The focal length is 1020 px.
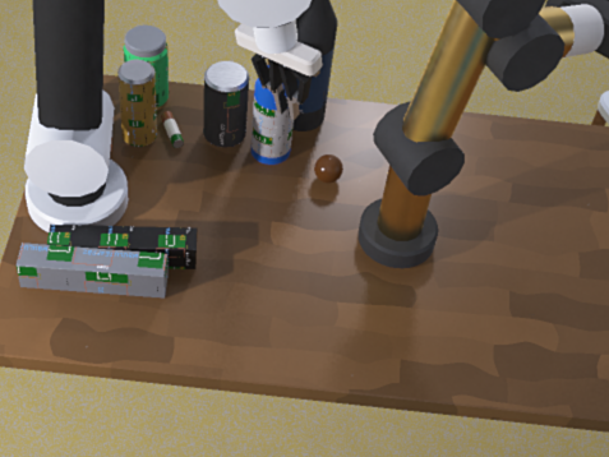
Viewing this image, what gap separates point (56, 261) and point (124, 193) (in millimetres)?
158

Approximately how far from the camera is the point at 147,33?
1.520m

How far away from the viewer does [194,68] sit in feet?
9.292

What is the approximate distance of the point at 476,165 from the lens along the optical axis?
5.156 feet

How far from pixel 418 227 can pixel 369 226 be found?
6.9 cm

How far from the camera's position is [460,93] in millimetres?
1219

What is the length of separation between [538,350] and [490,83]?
165.5cm

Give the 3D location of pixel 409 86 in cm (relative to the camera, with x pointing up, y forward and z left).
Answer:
(39.9, 285.9, -29.3)

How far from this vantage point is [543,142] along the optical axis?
1617 millimetres

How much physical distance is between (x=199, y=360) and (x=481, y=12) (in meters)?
0.553

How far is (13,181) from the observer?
250.2cm

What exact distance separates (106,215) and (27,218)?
0.396 feet

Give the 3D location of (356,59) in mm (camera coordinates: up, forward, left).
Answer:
(484, 2915, -150)

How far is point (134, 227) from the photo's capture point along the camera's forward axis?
1.375m

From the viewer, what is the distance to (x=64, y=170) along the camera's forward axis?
131.9 centimetres

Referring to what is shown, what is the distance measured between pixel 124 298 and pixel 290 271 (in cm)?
23.1

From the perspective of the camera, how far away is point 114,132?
5.088 ft

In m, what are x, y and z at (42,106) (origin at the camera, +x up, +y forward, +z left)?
(0.155, 1.275, 0.332)
